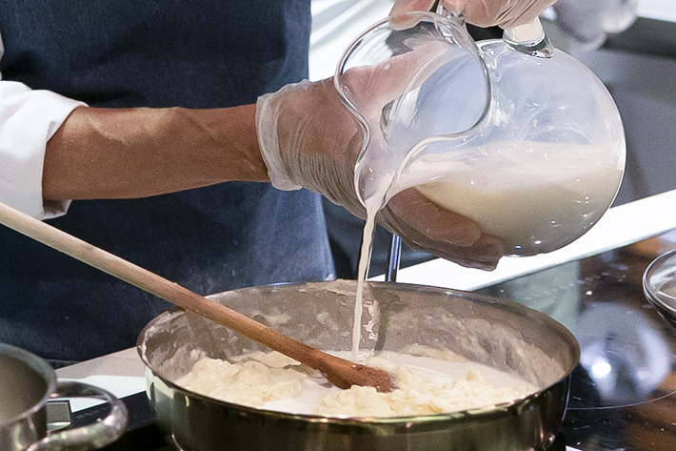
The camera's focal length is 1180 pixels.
Report the depth value at the transparent glove at pixel x=332, y=155. (in cm) Answer in JSON.
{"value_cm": 94}
Report the depth value at the pot rim at pixel x=387, y=419. (in cm) Answer in JSON.
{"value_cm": 65}
Report the depth value at the glass pitcher at pixel x=483, y=128. (in cm) Answer in JSON.
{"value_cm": 81}
